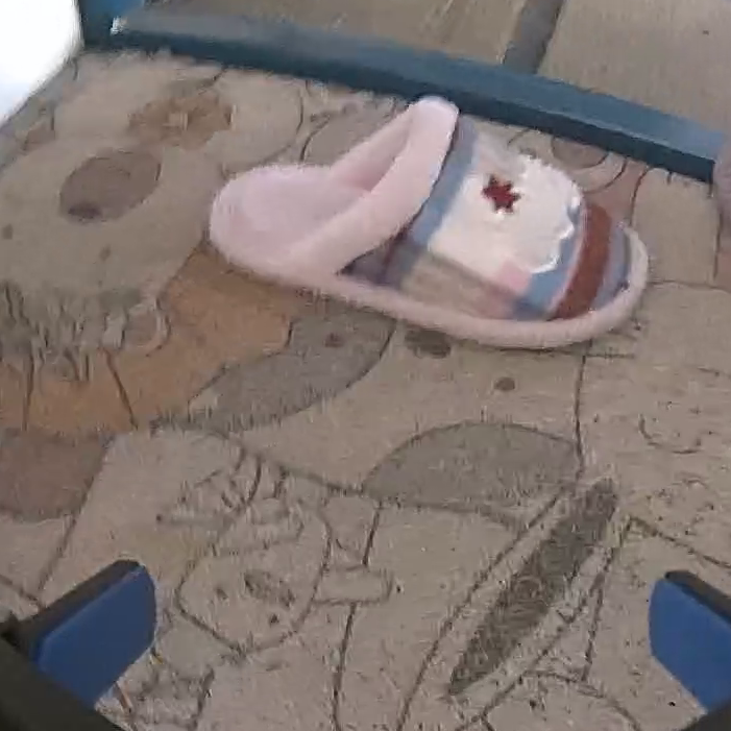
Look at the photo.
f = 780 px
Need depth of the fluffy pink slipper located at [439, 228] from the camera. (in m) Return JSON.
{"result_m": 0.43}
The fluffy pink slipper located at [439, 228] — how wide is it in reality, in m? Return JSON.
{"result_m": 0.12}
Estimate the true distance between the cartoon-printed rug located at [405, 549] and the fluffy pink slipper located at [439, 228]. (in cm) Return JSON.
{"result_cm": 18}
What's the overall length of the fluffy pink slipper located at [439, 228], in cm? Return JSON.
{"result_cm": 25}
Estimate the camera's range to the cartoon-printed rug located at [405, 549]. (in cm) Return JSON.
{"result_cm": 39}
